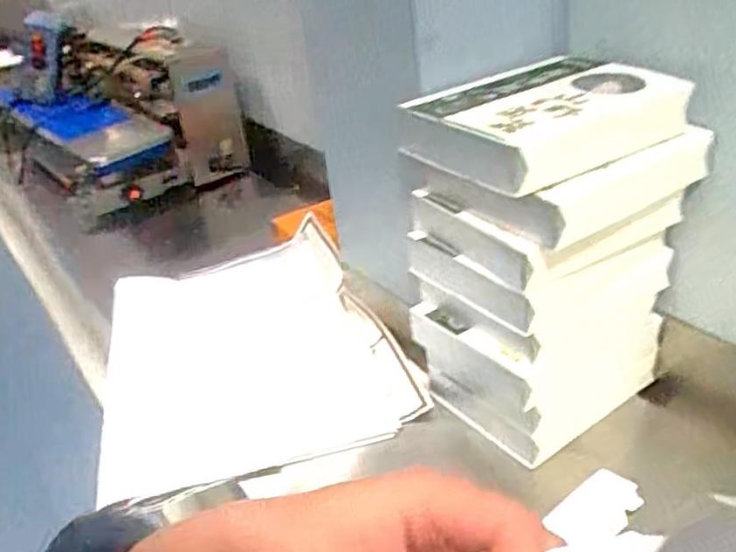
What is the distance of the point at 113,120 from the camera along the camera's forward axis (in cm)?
131.0

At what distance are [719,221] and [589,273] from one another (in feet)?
0.555

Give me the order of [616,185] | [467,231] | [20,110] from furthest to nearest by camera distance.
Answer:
[20,110]
[467,231]
[616,185]

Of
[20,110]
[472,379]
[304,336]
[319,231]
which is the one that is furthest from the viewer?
[20,110]

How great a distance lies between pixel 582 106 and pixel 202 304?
731 millimetres

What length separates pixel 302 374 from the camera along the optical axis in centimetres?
118.1

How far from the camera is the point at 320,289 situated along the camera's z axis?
1084mm

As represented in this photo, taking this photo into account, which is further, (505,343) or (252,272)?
(252,272)

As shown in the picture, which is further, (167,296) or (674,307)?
(167,296)

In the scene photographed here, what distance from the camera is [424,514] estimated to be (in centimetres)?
23.6

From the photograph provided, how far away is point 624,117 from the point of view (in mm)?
585

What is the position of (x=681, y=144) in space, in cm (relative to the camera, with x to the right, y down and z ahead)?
(27.8, -11.6, 60.4)

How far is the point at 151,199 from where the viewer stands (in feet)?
4.351

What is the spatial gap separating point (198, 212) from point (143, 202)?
106 mm

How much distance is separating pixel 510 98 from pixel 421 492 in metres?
0.443

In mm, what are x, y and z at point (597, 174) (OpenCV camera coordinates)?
(189, -84, 562)

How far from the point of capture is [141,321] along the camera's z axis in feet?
3.712

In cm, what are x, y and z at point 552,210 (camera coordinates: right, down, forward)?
(14.4, -5.1, 53.3)

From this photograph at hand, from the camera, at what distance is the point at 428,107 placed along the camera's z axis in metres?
0.604

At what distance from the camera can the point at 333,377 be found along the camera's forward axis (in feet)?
3.812

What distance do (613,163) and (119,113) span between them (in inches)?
39.56

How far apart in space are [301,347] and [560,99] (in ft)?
2.288

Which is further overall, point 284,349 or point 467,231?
point 284,349
